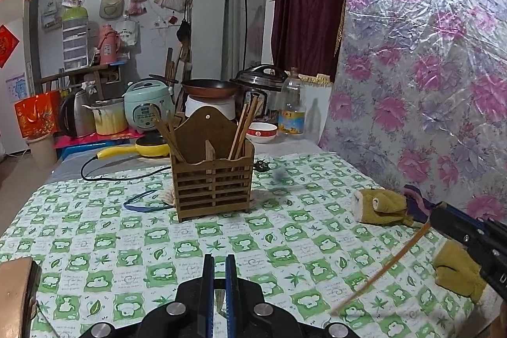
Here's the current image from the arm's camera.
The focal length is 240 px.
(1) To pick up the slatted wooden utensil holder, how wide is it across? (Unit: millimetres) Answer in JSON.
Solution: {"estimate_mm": 141}
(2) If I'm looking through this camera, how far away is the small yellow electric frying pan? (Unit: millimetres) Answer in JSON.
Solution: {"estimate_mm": 720}
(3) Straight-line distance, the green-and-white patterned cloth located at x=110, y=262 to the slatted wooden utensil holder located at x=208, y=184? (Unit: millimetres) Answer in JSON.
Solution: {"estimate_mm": 211}
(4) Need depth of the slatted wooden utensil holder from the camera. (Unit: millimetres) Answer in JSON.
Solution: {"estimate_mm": 420}
